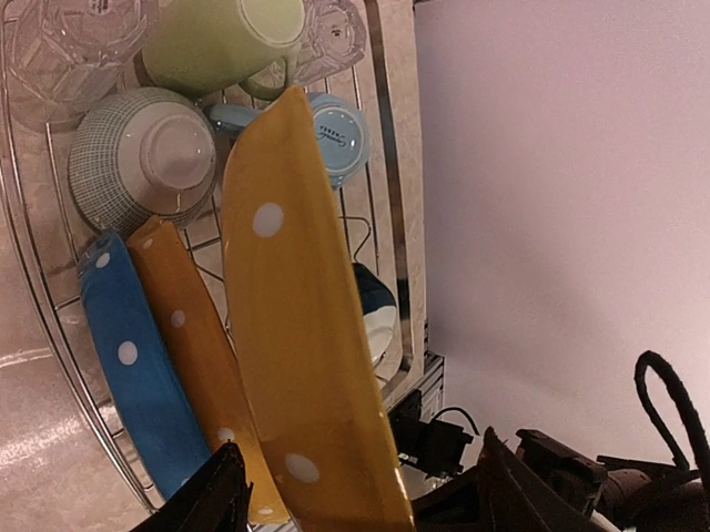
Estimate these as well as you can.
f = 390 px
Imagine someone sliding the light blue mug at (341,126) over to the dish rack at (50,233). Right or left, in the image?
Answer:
left
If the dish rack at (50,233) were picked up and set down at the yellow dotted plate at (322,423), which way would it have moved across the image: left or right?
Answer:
right
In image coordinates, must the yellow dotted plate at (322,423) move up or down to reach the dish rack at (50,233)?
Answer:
up
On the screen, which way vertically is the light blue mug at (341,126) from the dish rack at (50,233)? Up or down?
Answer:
up
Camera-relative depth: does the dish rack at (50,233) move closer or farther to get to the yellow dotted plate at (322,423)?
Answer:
closer
